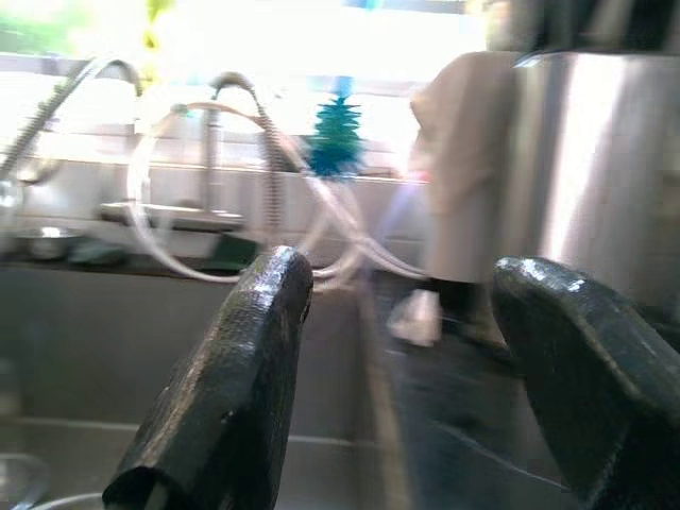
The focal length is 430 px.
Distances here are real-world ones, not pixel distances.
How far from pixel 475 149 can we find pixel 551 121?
0.103 metres

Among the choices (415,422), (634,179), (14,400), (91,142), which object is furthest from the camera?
(91,142)

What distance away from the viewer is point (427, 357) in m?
0.322

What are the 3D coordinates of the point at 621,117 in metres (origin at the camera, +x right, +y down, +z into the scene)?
(0.192, -0.090, 0.285)

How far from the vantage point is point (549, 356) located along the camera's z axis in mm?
75

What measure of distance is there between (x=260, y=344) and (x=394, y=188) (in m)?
0.478

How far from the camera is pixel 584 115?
28.9cm

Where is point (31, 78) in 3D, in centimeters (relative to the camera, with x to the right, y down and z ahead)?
(-40.8, -22.9, 56.0)

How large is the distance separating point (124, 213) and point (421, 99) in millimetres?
374

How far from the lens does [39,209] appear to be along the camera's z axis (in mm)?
563

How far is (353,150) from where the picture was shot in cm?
40.0

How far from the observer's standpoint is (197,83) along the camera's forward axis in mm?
537

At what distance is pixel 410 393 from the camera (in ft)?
0.897

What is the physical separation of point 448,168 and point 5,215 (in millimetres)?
538

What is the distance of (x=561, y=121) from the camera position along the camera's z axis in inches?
11.63

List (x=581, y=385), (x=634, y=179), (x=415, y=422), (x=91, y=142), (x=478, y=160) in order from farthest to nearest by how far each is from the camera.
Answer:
1. (x=91, y=142)
2. (x=478, y=160)
3. (x=634, y=179)
4. (x=415, y=422)
5. (x=581, y=385)

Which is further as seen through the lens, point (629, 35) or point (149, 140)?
point (149, 140)

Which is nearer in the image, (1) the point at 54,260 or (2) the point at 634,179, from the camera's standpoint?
(2) the point at 634,179

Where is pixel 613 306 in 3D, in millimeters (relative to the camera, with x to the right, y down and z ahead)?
(44, 9, 68)

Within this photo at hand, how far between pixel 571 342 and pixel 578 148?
0.893ft

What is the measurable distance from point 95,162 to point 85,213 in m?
0.070

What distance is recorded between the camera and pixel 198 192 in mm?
557

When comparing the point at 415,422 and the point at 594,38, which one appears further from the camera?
the point at 594,38
